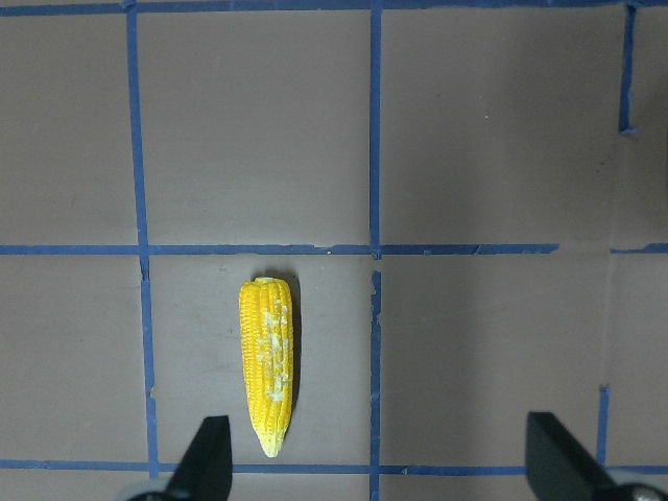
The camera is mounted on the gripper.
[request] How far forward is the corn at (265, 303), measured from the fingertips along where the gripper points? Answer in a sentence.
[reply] The approach-axis offset between the TCP and the corn at (265, 303) is 294 mm.
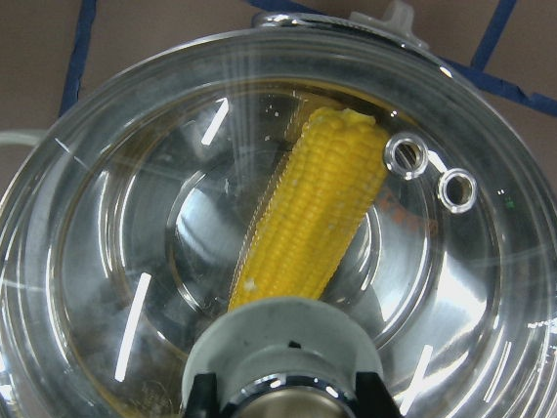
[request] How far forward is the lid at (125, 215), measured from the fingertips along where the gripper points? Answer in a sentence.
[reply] The approach-axis offset between the TCP and the lid at (125, 215) is 109 mm.
